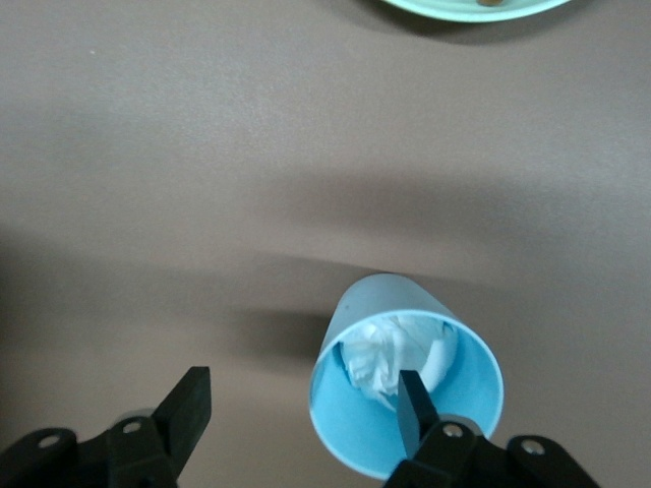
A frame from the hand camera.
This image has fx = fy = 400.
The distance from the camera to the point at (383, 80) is 8 in.
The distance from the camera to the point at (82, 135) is 8 in.
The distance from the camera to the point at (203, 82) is 8 in.
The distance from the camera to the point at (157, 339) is 10 in.
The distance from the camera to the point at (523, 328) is 9 in.
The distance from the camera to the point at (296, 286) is 9 in.
